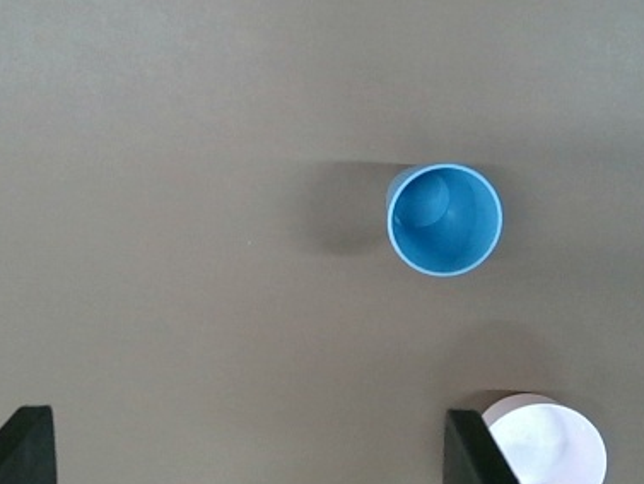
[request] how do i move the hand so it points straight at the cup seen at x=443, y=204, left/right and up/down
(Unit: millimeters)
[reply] right: 142 mm and up: 21 mm
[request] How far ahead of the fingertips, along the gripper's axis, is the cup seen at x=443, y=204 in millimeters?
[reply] about 415 mm
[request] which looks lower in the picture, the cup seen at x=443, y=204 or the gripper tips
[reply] the gripper tips
